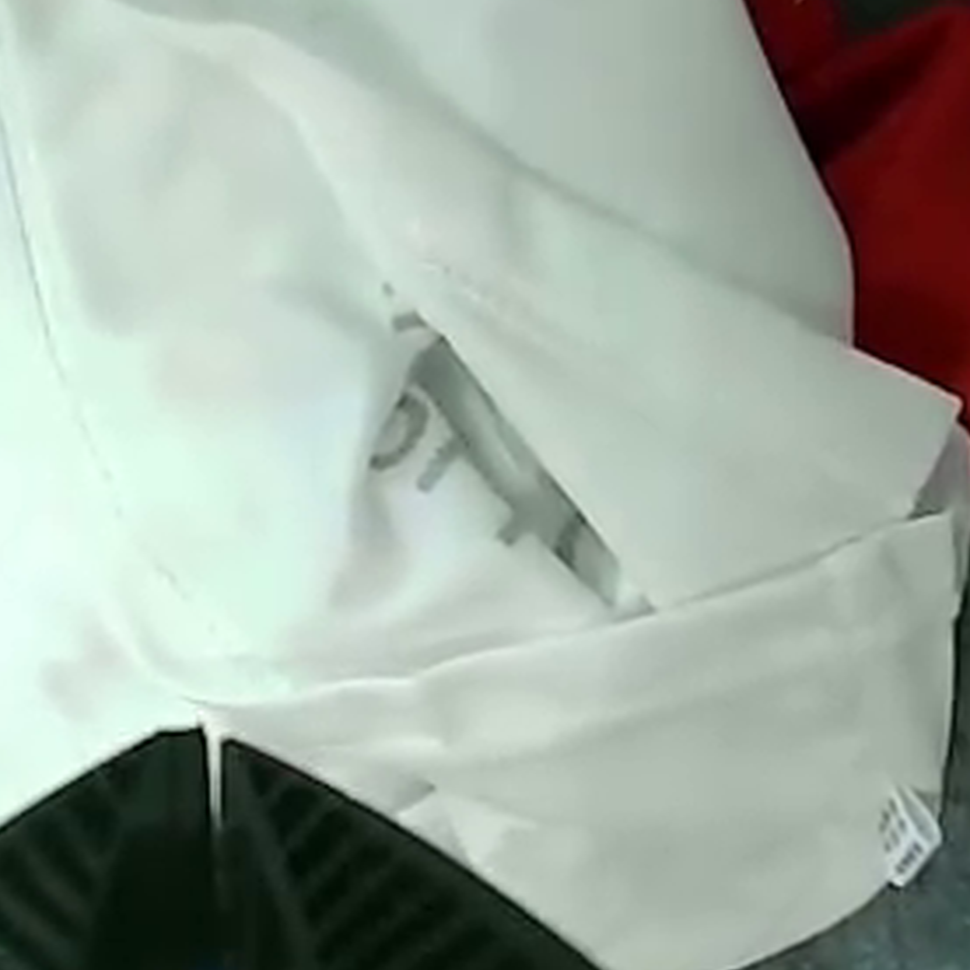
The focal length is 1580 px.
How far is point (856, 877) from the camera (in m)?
0.243
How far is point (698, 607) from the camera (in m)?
0.210
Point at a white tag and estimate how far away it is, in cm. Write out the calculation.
Pixel: (912, 838)
Edge pixels: (910, 793), (910, 880)
Size in the image = 880 - 793 = 87 px
True size ≈ 1.3 cm
Depth = focal length · true size / size in the image = 1580 · 1.3 / 87 = 23.6 cm
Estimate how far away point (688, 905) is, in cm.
24.3
